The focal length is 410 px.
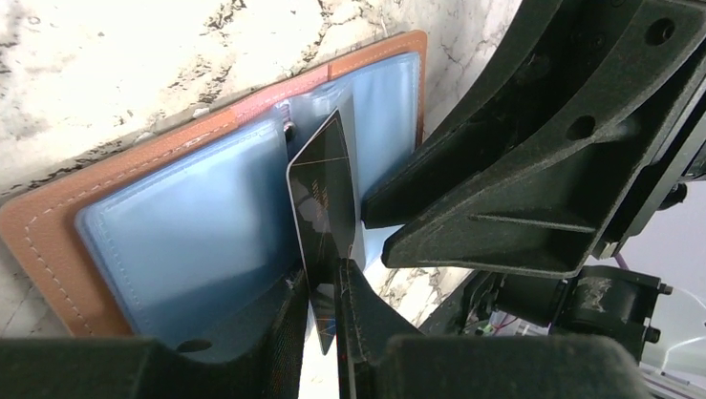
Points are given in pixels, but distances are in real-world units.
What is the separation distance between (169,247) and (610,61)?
0.144 metres

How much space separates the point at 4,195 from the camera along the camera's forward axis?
7.9cm

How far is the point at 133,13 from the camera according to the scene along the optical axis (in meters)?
0.090

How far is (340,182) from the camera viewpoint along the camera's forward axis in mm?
145

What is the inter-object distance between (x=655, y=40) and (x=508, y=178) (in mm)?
58

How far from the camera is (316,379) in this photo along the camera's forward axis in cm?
20.3

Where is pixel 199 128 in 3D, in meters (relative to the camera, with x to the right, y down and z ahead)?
(-0.039, -0.018, 0.106)

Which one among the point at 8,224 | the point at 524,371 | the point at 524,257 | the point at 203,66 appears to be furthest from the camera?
the point at 524,257

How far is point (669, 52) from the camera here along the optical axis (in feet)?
0.400

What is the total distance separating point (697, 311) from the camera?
35.5 centimetres

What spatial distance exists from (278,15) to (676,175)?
0.151 meters

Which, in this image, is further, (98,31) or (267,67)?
(267,67)

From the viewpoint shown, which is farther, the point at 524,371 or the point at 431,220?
the point at 431,220

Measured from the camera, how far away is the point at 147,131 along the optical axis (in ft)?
0.325

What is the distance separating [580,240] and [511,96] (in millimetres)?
63

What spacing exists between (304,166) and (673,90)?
11.5cm

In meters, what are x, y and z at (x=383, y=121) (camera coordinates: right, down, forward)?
(0.012, -0.032, 0.171)

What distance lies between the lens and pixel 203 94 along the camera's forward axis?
0.358ft

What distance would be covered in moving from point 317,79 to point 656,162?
0.125 meters

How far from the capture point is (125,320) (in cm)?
10.0

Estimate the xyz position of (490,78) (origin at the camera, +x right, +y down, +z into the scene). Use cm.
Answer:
(5.6, -5.0, 17.3)

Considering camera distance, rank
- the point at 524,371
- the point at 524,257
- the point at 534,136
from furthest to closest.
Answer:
1. the point at 524,257
2. the point at 534,136
3. the point at 524,371

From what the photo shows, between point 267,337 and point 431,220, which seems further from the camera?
point 431,220
